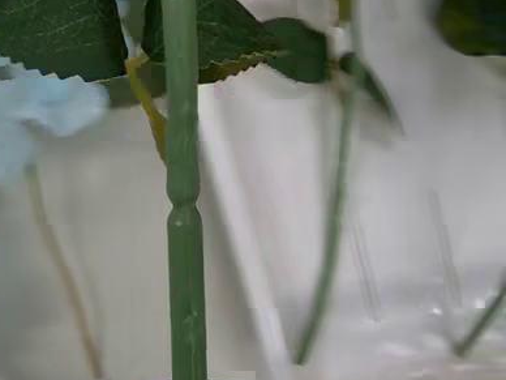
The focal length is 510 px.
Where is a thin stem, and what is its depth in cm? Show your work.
Location: (50, 240)
Opposite edges: (28, 172), (99, 378)
Size in pixels = √((99 - 28)² + (378 - 172)²) = 218 px
True size ≈ 15.8 cm
Depth = focal length × true size / size in pixels = 510 × 15.8 / 218 = 37.0 cm
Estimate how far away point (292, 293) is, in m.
0.320
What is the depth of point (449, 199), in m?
0.296
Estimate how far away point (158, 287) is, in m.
0.348
